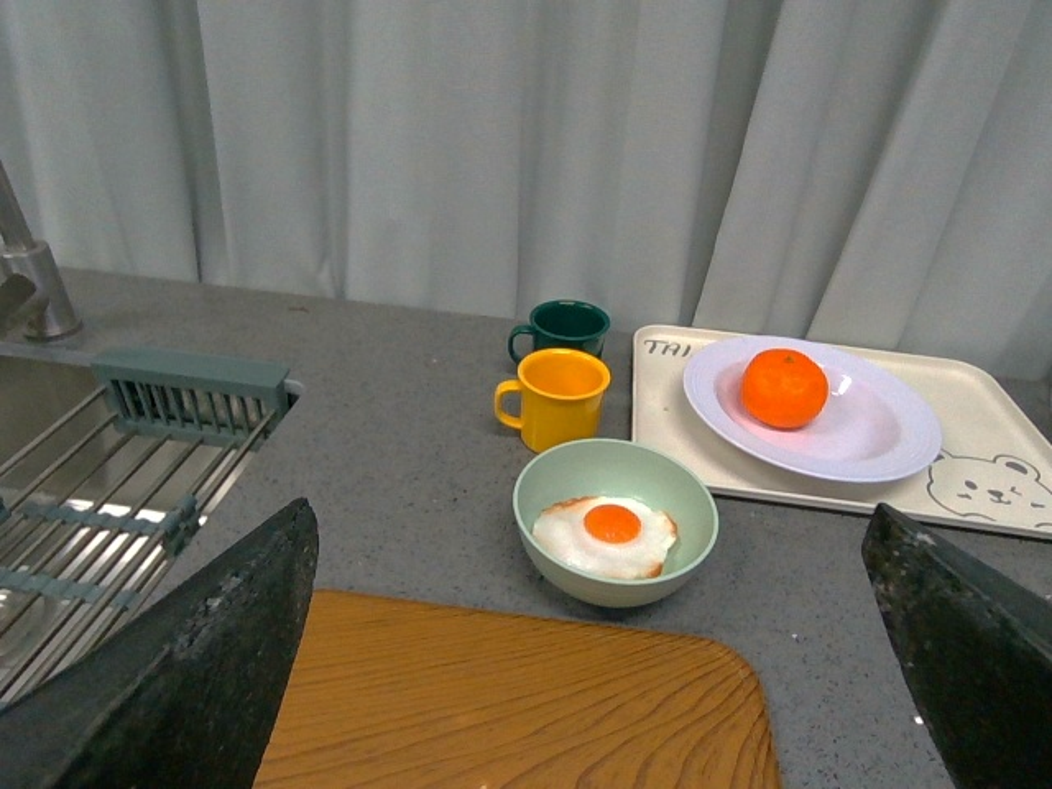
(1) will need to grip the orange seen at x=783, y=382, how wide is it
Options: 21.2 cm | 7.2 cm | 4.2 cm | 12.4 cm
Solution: 7.2 cm
